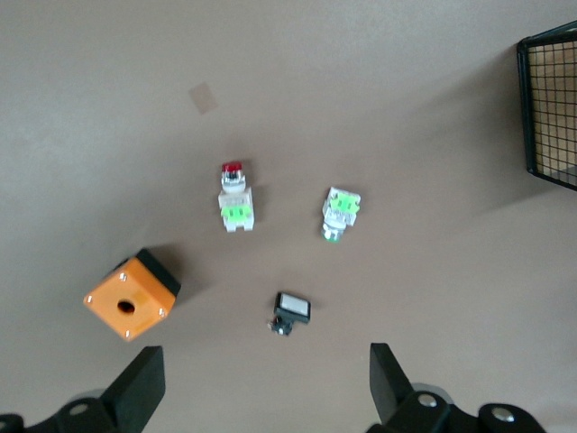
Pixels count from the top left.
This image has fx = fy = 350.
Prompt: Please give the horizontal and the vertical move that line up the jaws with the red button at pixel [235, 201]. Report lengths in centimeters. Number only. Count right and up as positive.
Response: -5.6, 6.2

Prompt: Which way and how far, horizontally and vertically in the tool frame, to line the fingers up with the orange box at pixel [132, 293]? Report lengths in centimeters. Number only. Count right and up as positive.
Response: -18.2, -4.8

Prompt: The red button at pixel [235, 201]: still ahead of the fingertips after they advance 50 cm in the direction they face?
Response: no

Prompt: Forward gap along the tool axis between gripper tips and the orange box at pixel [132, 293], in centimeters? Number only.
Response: 25.1

